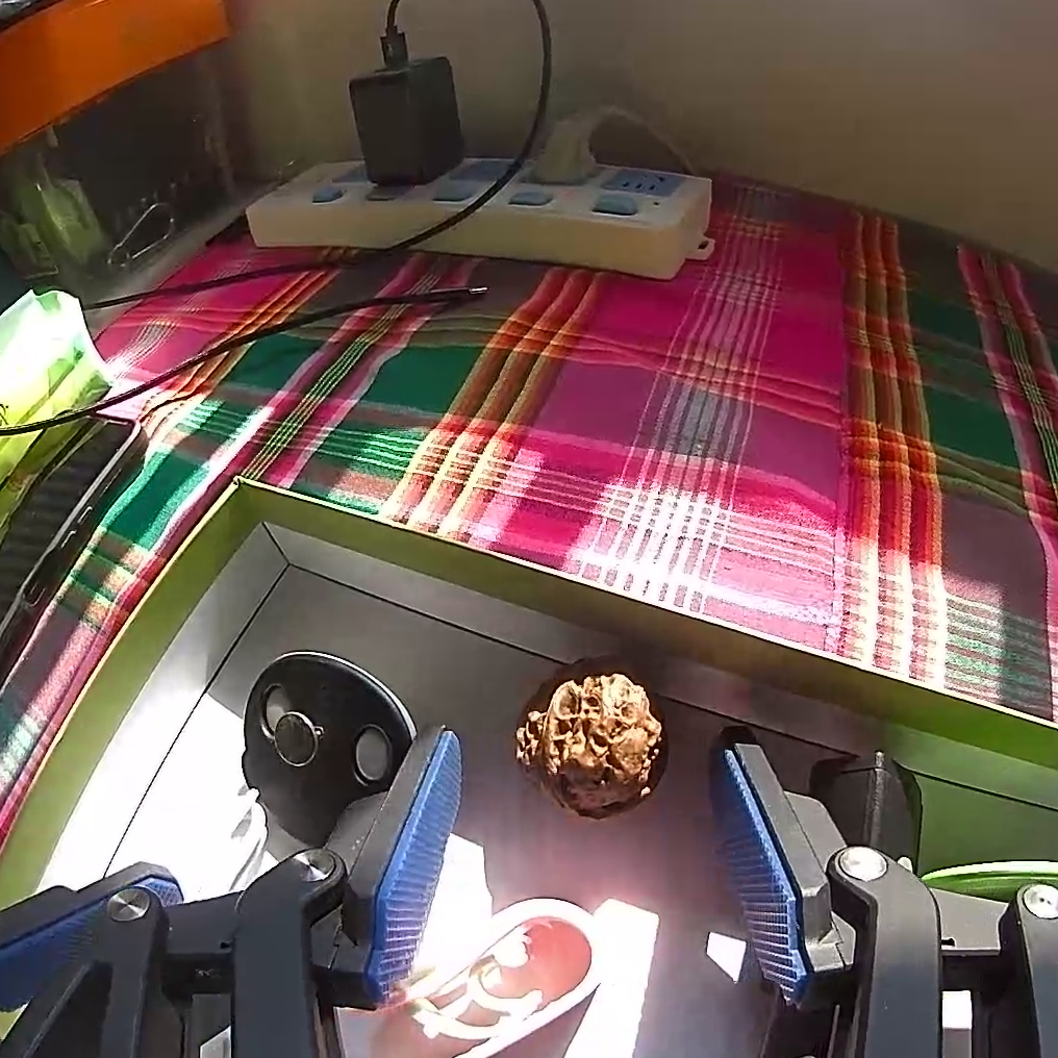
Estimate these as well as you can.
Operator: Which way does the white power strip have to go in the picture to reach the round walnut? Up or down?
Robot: down
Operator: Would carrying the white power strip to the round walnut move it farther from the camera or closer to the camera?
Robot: closer
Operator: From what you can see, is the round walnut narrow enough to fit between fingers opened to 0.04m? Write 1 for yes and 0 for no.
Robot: 1
